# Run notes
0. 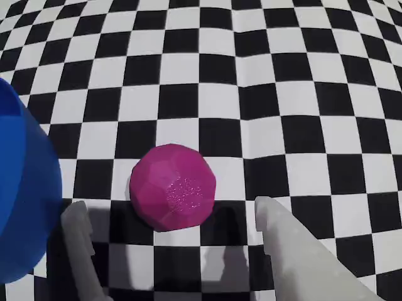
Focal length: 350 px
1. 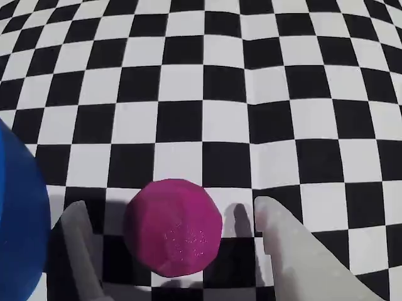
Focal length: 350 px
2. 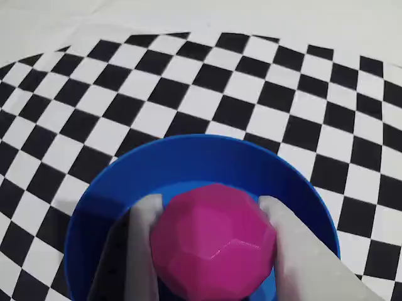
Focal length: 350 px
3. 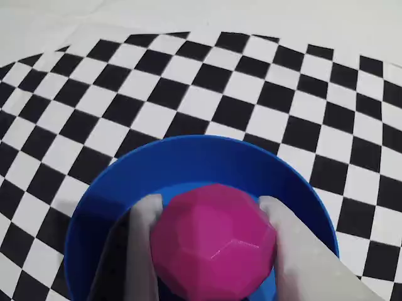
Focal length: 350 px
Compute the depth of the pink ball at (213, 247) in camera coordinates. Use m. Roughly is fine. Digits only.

0.08

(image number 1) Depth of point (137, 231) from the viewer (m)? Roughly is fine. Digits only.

0.10

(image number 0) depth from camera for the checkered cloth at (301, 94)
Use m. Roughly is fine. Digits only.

0.17

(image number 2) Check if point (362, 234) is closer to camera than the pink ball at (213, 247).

No.

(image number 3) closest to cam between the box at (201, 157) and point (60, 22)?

box at (201, 157)

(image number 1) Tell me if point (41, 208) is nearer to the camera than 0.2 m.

Yes.

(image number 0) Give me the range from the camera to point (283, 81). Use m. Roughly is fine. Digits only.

0.17

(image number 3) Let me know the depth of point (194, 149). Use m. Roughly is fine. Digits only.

0.15

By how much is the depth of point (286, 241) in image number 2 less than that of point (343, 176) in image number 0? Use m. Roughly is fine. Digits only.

0.06

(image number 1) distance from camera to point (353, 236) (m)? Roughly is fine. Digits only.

0.13

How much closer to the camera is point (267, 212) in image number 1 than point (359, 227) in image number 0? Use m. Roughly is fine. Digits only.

0.04

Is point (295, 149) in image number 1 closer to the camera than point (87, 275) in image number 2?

No.

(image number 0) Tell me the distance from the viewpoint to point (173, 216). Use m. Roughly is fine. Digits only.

0.12

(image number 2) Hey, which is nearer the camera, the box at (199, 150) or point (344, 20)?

box at (199, 150)

